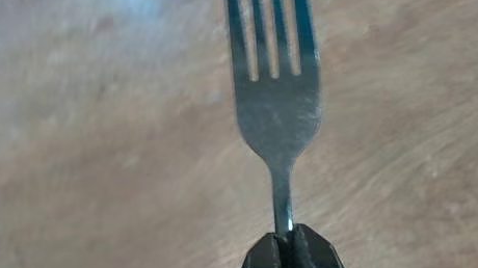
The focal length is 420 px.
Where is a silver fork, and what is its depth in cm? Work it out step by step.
Pixel: (277, 107)
Endpoints: (234, 91), (318, 83)
Size in the image = sqrt((318 - 234)**2 + (91 - 83)**2) = 84 px
Actual size ~ 2.3 cm
Distance from the camera = focal length * actual size / size in the image = 420 * 2.3 / 84 = 11.5 cm
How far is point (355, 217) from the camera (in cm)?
21.0
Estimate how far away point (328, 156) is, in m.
0.230
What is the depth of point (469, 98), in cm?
24.0
